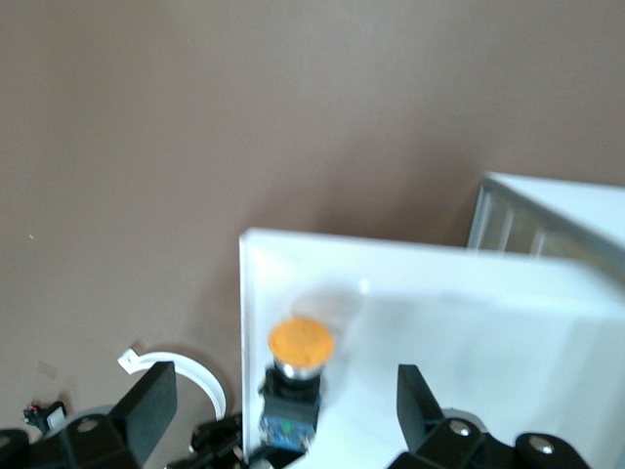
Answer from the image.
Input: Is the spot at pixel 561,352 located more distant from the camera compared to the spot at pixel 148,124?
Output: Nope
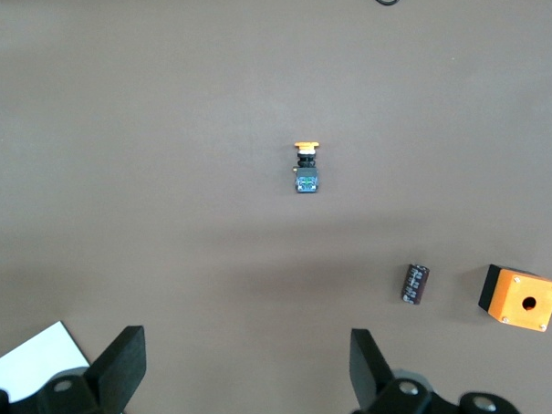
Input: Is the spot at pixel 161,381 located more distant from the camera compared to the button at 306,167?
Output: Yep
